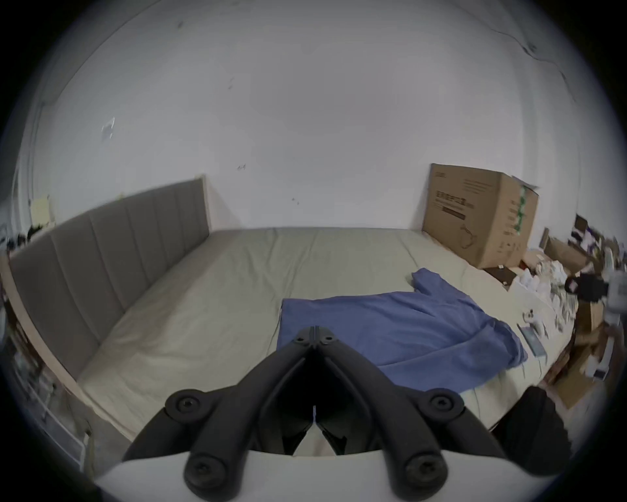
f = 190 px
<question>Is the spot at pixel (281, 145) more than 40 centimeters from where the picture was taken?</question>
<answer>Yes</answer>
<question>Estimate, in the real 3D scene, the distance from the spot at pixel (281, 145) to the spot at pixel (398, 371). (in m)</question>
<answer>1.167</answer>
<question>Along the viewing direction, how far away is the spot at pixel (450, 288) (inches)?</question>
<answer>22.3</answer>
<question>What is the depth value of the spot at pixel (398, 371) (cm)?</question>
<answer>31.4</answer>
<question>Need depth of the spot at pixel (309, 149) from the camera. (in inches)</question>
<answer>39.3</answer>
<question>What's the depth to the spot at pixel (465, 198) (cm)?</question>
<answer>77.2</answer>
